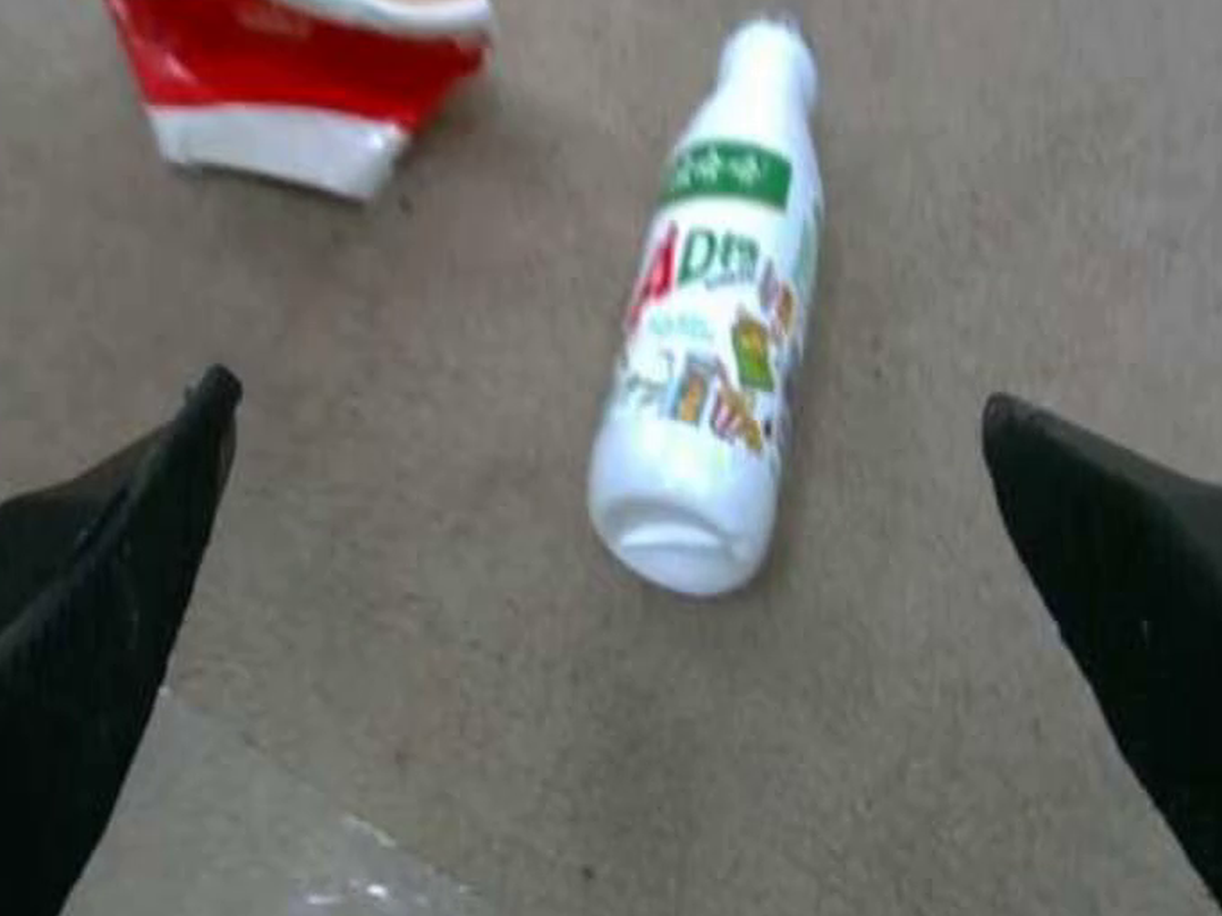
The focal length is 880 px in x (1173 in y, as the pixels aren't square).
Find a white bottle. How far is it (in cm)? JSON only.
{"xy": [691, 437], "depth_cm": 19.3}
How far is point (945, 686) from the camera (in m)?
0.21
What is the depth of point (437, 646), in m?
0.22
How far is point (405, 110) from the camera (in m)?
0.28
